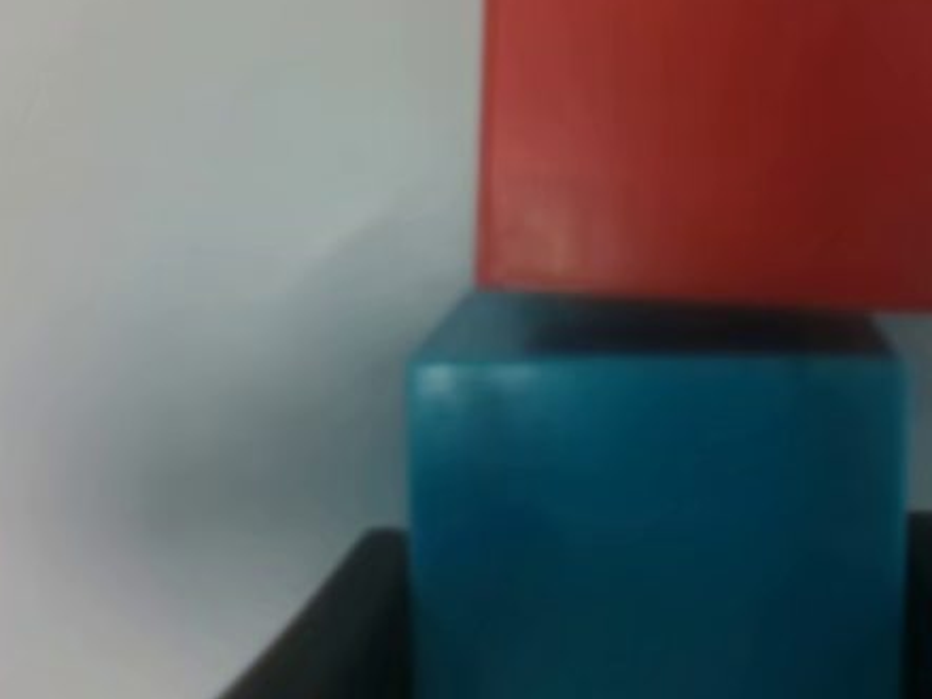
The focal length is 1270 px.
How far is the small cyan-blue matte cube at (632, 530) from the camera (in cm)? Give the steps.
Real size ≈ 4.1 cm
Edge pixels: (410, 530), (905, 530)
Size in pixels = 905 - 410 = 495 px
Depth = focal length * real size / size in pixels = 1270 * 4.1 / 495 = 10.5 cm
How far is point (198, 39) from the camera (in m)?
0.137
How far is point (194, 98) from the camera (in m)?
0.138
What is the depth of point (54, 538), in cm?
14.4
